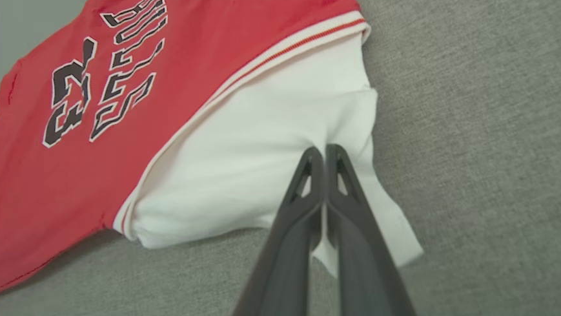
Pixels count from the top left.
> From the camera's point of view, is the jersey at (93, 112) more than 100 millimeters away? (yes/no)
Yes
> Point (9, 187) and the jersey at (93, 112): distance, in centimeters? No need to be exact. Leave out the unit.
12
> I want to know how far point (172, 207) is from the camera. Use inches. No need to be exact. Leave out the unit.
7
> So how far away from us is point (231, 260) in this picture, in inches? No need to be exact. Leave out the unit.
6
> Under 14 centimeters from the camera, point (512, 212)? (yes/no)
Yes
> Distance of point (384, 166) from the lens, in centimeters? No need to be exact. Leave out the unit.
14
